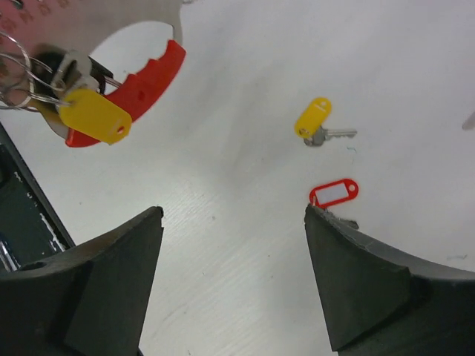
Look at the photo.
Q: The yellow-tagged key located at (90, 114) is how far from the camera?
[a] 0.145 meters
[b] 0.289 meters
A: a
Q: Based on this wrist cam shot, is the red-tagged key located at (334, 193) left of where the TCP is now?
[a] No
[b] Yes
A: a
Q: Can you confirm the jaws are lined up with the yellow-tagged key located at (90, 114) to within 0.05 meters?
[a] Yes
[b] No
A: b
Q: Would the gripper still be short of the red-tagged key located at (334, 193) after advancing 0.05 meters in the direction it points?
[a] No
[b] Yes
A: b
